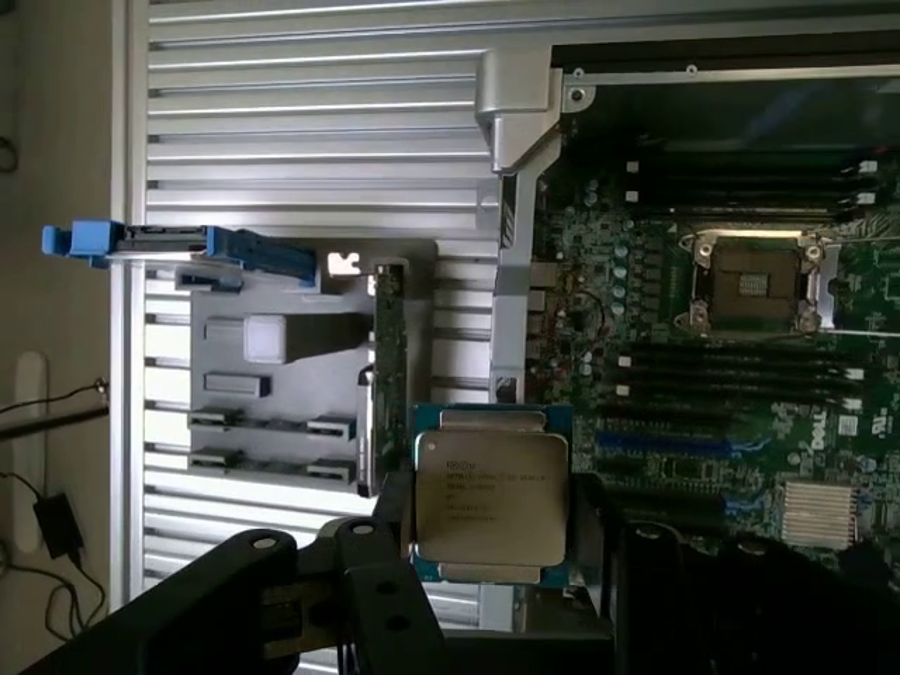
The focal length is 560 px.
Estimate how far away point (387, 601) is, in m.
0.079
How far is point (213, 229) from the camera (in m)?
0.301
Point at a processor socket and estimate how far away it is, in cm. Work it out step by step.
Pixel: (757, 284)
Endpoints: (692, 281), (819, 285)
Size in the image = sqrt((819 - 692)^2 + (285 - 281)^2) = 127 px
True size ≈ 8.2 cm
Distance from the camera = focal length * true size / size in the image = 560 * 8.2 / 127 = 36.2 cm
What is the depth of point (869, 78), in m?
0.236
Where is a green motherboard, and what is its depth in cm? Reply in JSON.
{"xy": [717, 326], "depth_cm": 38.9}
